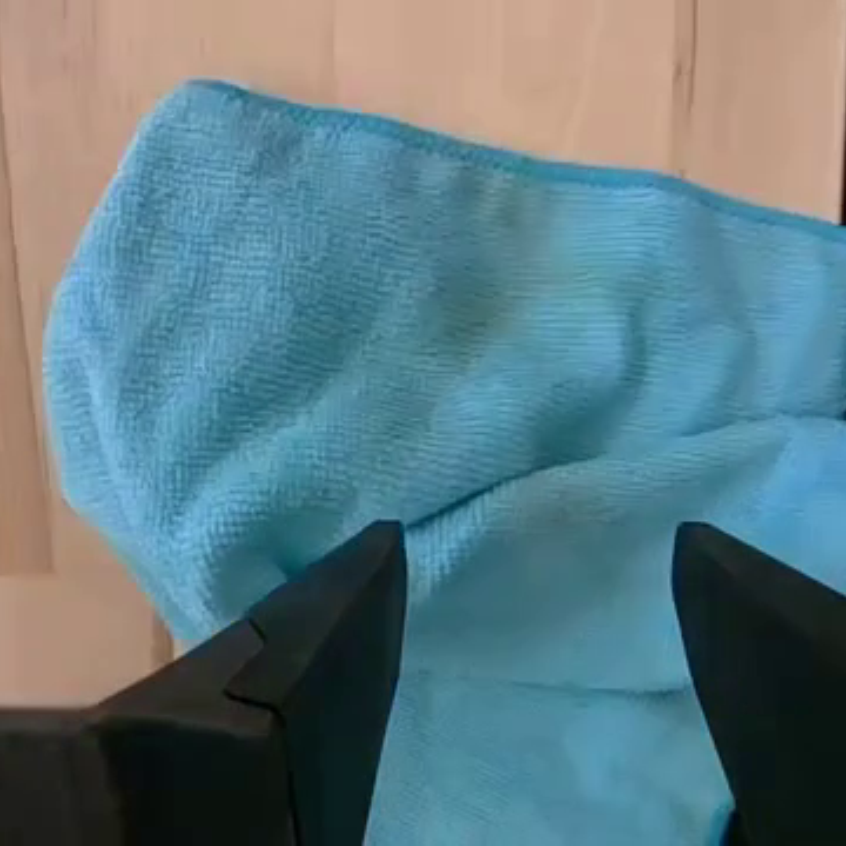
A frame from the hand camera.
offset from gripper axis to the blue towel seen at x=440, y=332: 0.020 m to the left, 0.014 m up
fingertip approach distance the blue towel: 0.086 m
